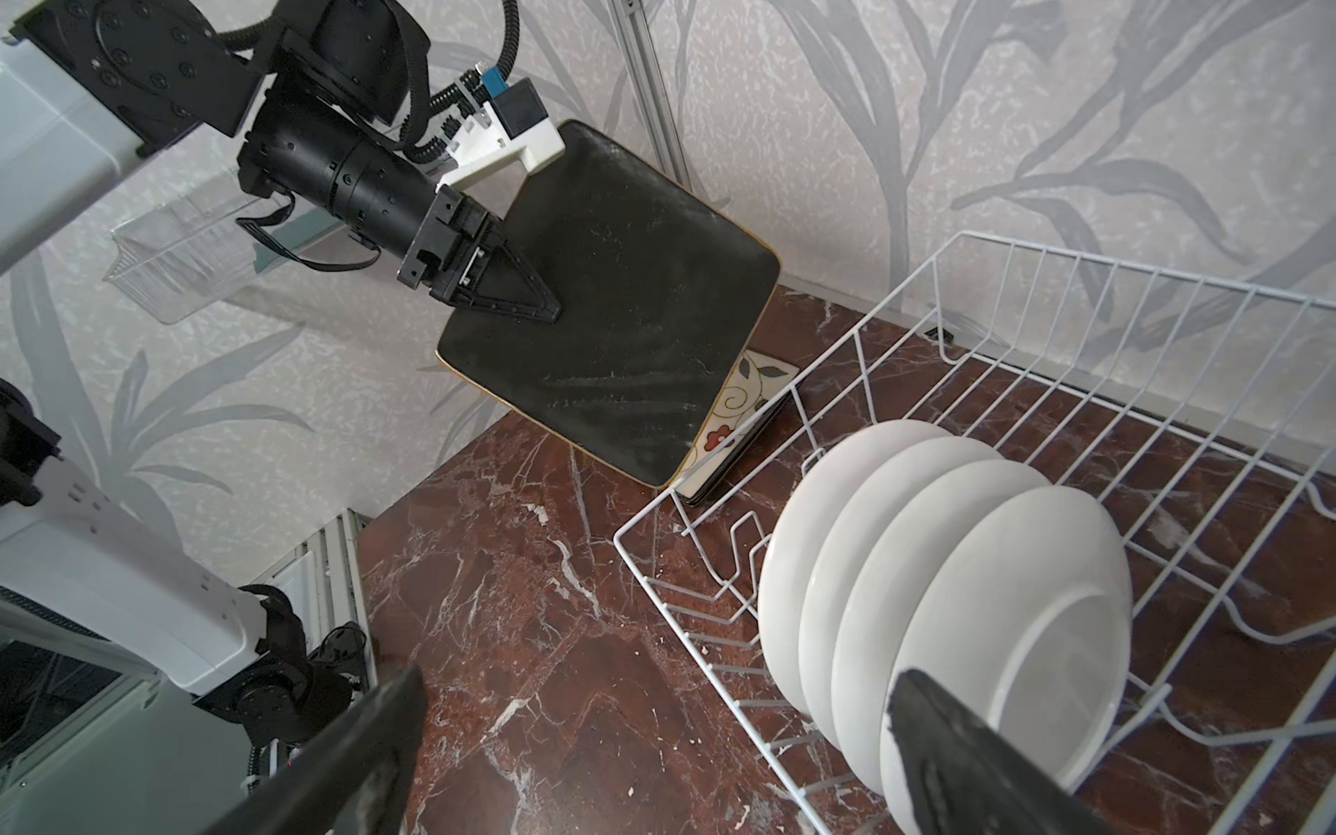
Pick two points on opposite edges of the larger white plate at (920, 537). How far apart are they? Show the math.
True span: about 16.1 cm
Opposite edges: (839, 739), (990, 460)
Span in the image = sqrt((990 - 839)^2 + (739 - 460)^2) = 317 px
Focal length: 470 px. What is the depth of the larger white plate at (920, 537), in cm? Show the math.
Depth = focal length * true span / span in the image = 470 * 16.1 / 317 = 23.9 cm
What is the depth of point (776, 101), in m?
0.58
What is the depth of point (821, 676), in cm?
25.3
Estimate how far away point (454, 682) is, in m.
0.48
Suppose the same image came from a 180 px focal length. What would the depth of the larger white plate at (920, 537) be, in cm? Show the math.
Depth = focal length * true span / span in the image = 180 * 16.1 / 317 = 9.1 cm
